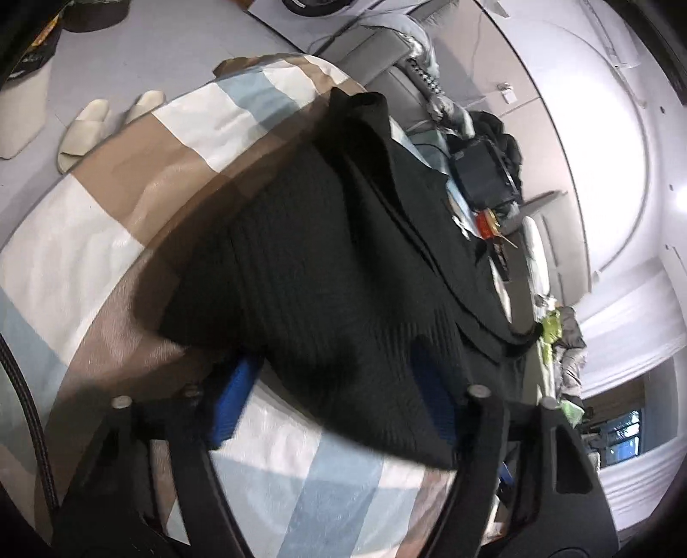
Input: How far does point column 240, row 153 sit from point column 469, row 121 (inches)?
Output: 68.0 inches
Input: How far does point column 503, row 170 sit from point column 223, row 122 (inches)?
Output: 45.3 inches
Input: How far does point column 396, row 413 sit from point column 328, row 169 (inches)?
Output: 7.3 inches
Input: Estimate the distance between the camera and point column 240, row 153. (in inches)
Output: 7.1 inches
Input: Checking: how far is point column 328, row 169 from my camera right now (inches)?
Output: 7.7 inches
Input: i need the depth for point column 223, row 122
(in inches)
Output: 7.0 inches
Input: Can you see whether point column 396, row 413 or point column 503, row 170 is farther from the camera?
Output: point column 503, row 170
